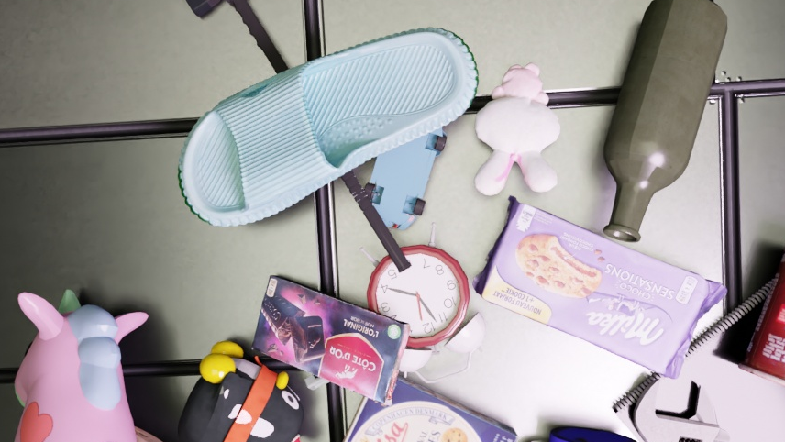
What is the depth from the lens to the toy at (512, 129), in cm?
75.0
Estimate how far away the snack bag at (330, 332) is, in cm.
75.5
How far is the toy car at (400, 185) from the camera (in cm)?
76.4
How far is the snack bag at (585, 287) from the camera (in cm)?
74.9
